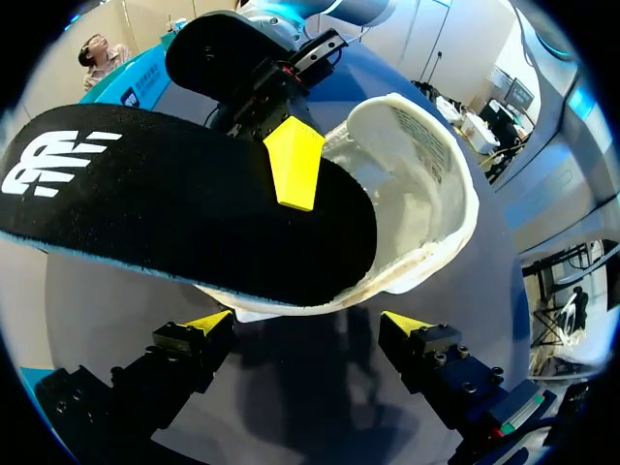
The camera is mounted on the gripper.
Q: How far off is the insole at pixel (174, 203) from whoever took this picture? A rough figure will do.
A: 5 cm.
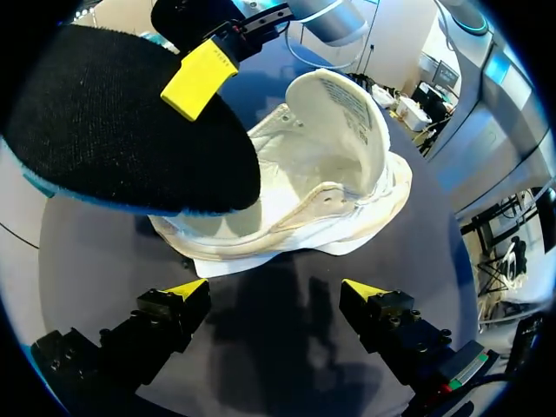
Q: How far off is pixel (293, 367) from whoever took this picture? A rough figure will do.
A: 14 cm.
